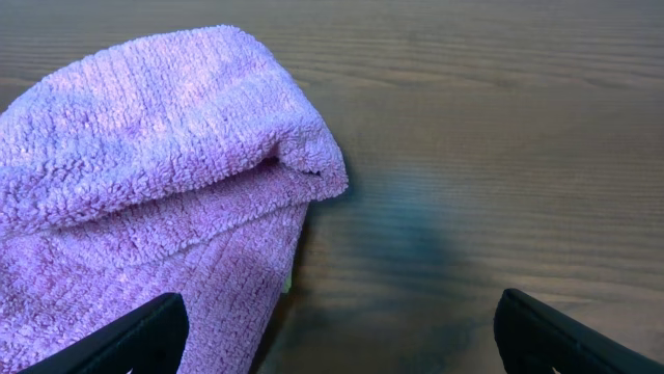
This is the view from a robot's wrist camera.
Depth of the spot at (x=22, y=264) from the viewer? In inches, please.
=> 5.9in
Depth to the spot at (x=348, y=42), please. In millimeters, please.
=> 325mm
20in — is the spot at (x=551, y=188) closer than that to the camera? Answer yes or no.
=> yes
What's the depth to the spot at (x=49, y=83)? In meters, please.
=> 0.169m
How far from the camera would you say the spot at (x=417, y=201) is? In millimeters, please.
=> 224mm
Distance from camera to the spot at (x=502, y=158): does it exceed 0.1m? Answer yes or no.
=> yes
